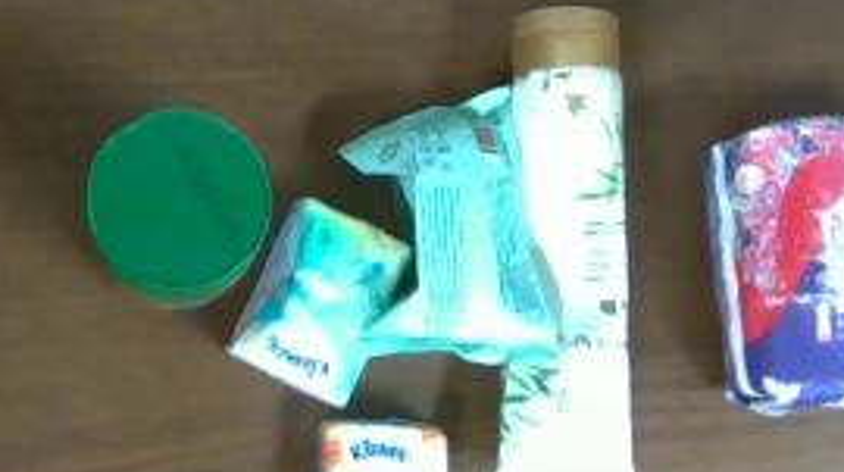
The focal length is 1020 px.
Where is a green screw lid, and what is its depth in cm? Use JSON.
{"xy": [179, 195], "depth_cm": 36.2}
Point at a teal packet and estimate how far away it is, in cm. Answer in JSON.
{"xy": [332, 267], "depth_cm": 41.9}
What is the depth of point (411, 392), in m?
0.45
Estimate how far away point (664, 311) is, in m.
0.48
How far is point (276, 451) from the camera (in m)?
0.44
